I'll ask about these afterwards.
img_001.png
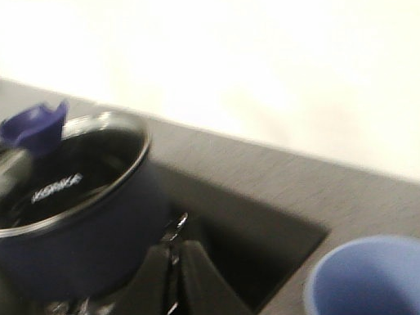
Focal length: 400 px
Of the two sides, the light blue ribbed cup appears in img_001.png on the right.
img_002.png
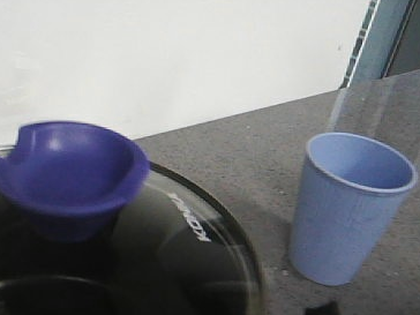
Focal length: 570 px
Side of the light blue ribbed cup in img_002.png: right.
